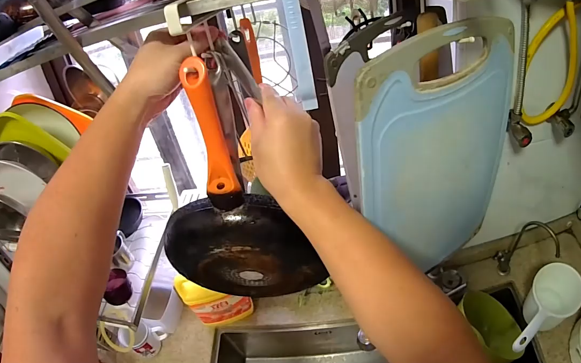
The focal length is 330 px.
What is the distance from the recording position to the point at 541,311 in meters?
0.536

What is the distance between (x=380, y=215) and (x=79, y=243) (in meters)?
0.297

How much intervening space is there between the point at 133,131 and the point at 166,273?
2.413ft

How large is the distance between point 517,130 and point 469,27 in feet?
1.204

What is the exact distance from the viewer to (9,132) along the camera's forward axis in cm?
39.7

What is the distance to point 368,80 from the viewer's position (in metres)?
0.248

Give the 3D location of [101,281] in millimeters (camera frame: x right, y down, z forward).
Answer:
(-166, 96, 250)

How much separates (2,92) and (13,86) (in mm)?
60

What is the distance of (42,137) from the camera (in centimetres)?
40.9

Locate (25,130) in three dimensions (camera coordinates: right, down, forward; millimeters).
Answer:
(-428, -63, 400)

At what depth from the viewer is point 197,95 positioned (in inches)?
12.29

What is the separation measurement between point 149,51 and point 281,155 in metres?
0.183

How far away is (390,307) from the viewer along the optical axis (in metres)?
0.273

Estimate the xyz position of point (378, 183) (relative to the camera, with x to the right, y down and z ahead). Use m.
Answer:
(0.087, 0.004, 0.321)

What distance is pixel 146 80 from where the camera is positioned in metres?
0.303

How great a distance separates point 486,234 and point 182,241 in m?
0.732

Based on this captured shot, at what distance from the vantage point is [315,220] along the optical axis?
1.069 feet

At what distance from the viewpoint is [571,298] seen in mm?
538
